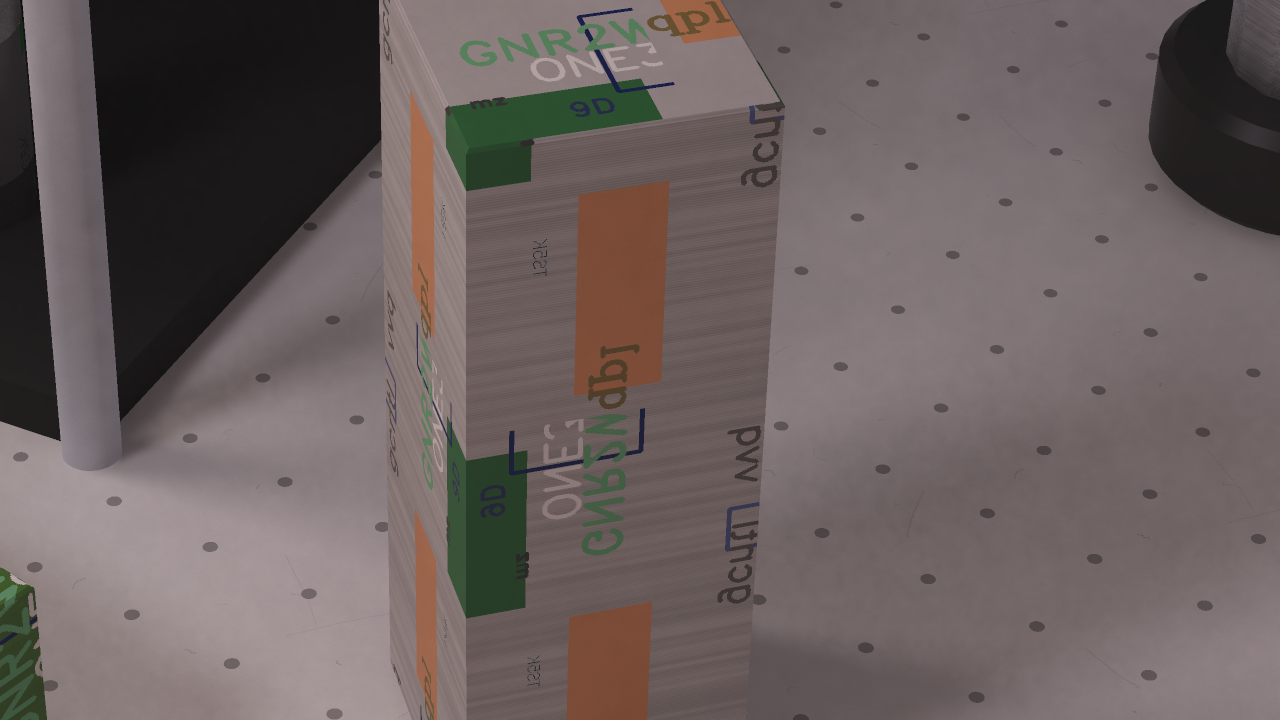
Question: Depth-wise, point (1074, 165) or point (727, 372): which comes first?
Answer: Point (727, 372)

Question: From where this photo was taken, how far away is point (1054, 655)?
Answer: Approx. 0.93 m

Question: What's the camera depth reading for point (616, 242)?
Answer: Approx. 0.76 m

Question: Depth-wise, which is further back, point (126, 592) or point (669, 43)?
Answer: Point (126, 592)

Question: Checking: how far is point (129, 568) from my camera right now?
Answer: Approx. 0.94 m

Question: How far does point (727, 372) sit from point (616, 242)?
Answer: Approx. 0.05 m

